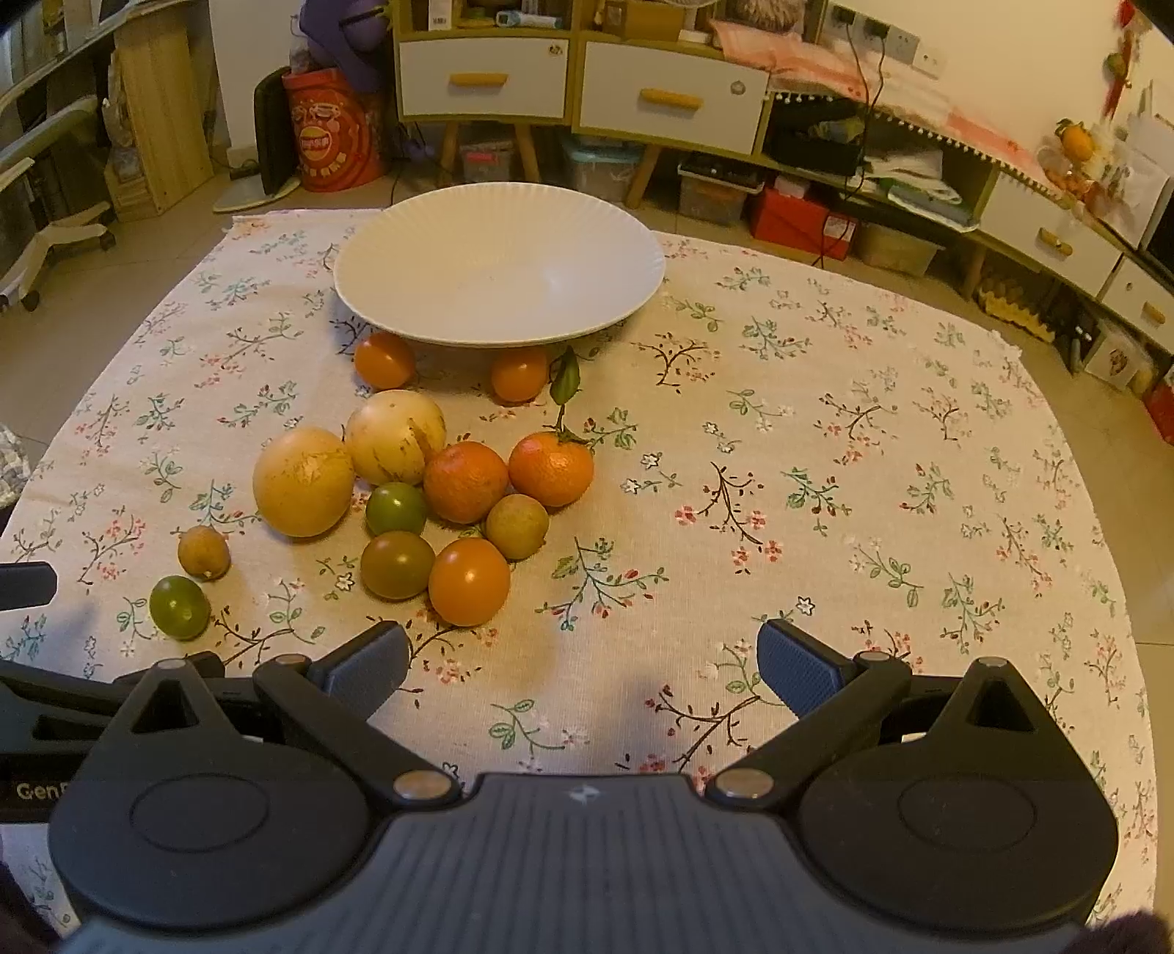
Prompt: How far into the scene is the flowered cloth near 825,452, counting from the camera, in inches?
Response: 11.2 in

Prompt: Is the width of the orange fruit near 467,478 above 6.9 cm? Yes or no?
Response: No

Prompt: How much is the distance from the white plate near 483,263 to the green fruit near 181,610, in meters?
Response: 0.298 m

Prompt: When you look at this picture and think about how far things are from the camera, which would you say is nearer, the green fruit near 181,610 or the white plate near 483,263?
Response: The green fruit

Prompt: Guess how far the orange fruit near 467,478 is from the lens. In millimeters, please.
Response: 232 mm

